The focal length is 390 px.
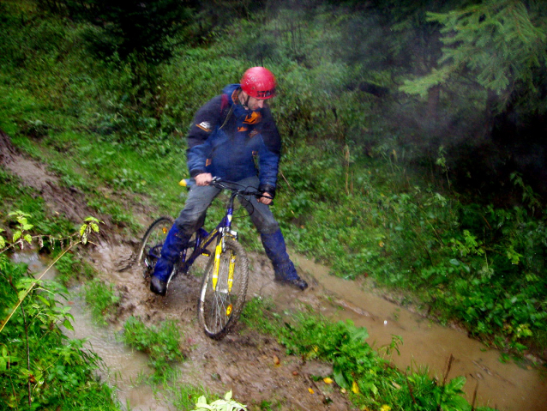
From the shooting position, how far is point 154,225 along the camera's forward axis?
5270mm

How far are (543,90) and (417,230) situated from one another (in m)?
2.78

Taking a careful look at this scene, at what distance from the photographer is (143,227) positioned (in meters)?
6.22

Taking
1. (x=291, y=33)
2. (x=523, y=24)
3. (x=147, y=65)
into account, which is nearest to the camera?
(x=523, y=24)

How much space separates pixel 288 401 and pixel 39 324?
2.25 meters

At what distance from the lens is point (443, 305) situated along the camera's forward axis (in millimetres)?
5344

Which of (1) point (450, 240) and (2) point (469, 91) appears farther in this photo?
(2) point (469, 91)

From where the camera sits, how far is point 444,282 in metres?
5.65

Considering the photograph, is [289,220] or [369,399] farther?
[289,220]

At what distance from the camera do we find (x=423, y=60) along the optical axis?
7.17m

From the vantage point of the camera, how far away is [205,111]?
4141 millimetres

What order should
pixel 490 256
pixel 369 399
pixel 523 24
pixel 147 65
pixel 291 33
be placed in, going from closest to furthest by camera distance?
1. pixel 369 399
2. pixel 523 24
3. pixel 490 256
4. pixel 147 65
5. pixel 291 33

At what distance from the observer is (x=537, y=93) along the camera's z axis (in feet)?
19.0

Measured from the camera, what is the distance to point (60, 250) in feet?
16.0

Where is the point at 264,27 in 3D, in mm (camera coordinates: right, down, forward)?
(-302, -5975, 12992)

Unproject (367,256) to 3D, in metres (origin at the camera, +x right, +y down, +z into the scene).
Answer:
(1.51, 0.83, 6.24)

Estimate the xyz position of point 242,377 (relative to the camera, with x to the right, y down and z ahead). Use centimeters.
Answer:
(-30, 167, 378)

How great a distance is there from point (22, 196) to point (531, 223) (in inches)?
297

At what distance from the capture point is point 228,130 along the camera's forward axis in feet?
14.1

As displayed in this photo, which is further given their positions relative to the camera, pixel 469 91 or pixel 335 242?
pixel 469 91

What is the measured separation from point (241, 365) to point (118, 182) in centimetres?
475

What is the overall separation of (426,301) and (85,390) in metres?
4.41

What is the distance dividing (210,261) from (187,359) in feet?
3.35
